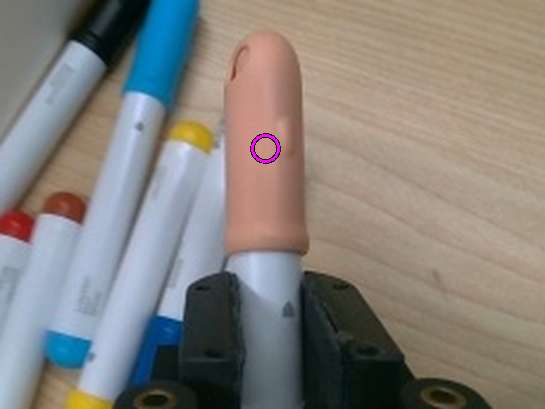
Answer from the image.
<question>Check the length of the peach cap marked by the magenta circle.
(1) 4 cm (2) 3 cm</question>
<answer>(1)</answer>
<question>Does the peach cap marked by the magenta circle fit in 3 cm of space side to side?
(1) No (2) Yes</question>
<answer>(2)</answer>
